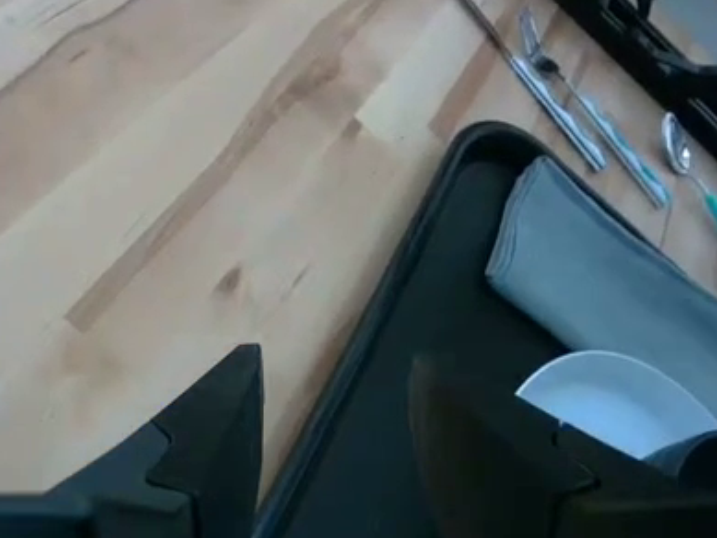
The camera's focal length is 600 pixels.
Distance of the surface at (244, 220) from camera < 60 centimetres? yes
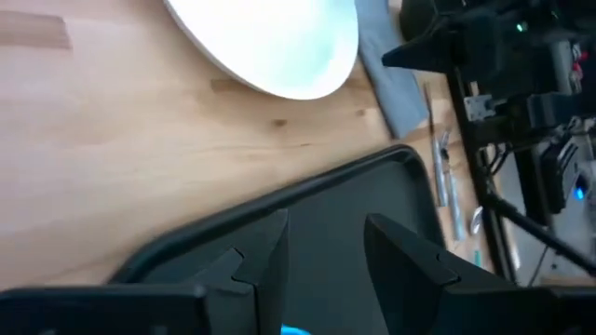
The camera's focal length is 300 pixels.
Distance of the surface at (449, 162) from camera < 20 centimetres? no
